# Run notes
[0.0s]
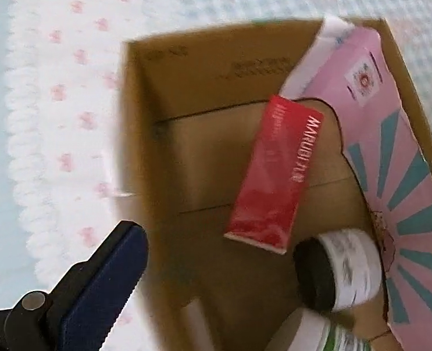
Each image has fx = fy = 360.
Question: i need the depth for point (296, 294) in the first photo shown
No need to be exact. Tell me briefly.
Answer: I'd say 27 cm.

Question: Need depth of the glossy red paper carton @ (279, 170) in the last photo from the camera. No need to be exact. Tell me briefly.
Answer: 25 cm.

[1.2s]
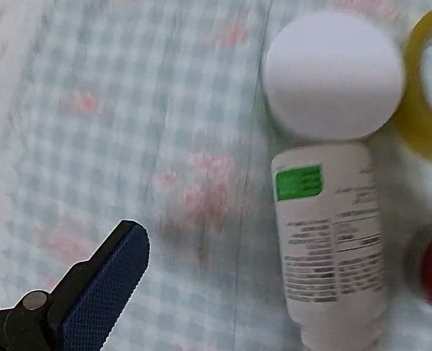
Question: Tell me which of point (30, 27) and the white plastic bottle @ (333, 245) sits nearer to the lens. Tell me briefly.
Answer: The white plastic bottle @ (333, 245) sits closer.

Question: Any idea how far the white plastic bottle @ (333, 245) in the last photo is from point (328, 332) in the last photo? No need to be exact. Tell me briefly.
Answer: Approximately 4 cm.

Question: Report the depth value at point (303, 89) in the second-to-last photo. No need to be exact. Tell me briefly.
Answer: Somewhere near 28 cm.

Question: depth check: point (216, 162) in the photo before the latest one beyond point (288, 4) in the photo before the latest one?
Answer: No

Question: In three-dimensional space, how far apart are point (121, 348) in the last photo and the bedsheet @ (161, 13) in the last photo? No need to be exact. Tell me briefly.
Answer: Roughly 22 cm.

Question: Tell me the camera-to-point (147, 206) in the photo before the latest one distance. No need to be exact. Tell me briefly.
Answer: Close to 18 cm.

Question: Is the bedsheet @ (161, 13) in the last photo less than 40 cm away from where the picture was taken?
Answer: Yes

